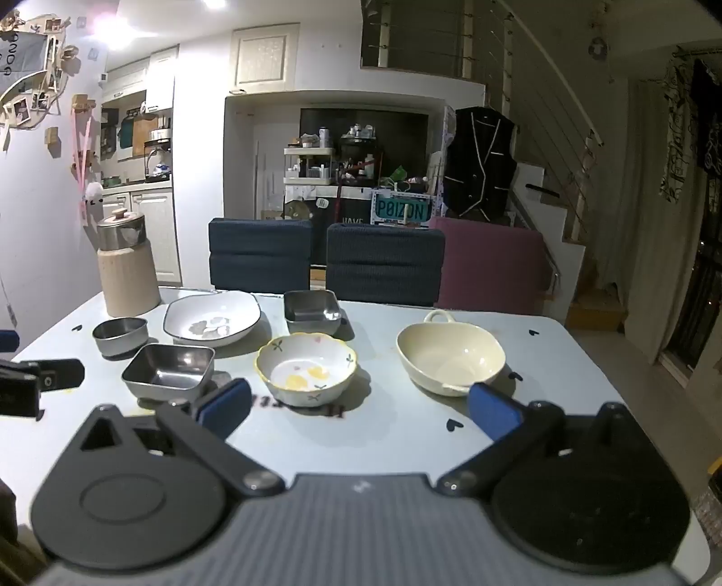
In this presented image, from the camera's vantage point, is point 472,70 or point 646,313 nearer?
point 472,70

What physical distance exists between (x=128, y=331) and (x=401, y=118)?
231.5cm

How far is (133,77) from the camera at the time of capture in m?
1.69

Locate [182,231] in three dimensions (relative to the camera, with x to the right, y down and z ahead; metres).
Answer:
(-1.323, -0.566, 2.162)

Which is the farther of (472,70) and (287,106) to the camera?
(287,106)

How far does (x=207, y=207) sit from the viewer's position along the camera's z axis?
6.858ft

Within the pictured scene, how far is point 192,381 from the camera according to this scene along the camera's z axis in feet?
1.46

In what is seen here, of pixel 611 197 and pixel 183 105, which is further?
pixel 611 197

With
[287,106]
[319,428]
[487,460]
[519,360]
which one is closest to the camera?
[487,460]

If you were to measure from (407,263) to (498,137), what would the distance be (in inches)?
52.75

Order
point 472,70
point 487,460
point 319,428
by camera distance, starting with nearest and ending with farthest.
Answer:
point 487,460, point 319,428, point 472,70

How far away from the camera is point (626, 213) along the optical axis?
2133 mm

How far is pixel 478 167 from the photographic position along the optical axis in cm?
185.4

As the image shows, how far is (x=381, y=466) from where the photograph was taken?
0.36 metres

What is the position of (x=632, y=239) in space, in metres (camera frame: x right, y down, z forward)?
(2.370, -0.601, 2.181)

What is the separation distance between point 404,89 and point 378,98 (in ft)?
0.81

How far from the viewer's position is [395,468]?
1.178ft

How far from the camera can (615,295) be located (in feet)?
8.03

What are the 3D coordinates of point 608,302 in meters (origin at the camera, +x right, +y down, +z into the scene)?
(2.197, -0.051, 2.403)

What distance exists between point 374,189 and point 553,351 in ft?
5.67

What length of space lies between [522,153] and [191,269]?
2.50 metres

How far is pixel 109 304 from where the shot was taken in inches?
23.22

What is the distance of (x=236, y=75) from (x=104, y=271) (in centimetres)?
184.8
